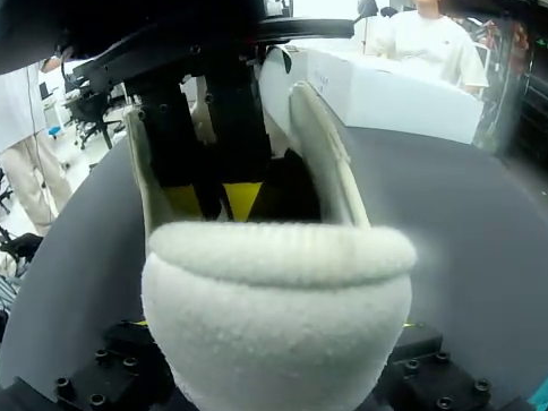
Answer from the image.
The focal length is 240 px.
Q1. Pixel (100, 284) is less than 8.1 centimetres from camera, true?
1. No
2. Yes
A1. 1

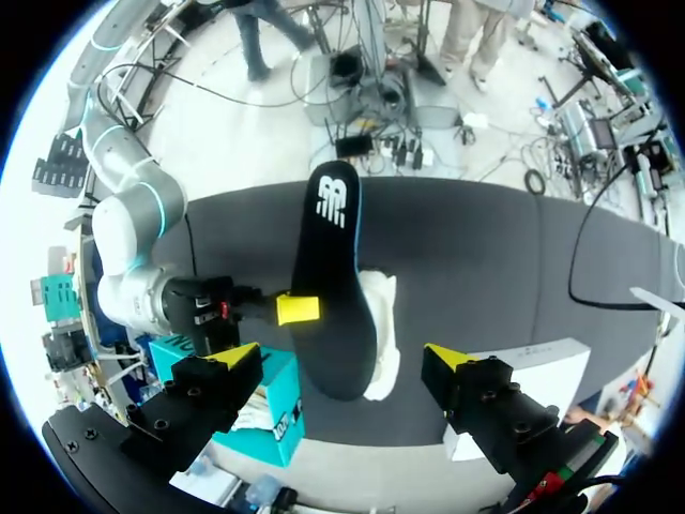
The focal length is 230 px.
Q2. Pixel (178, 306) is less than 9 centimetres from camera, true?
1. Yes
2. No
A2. 2

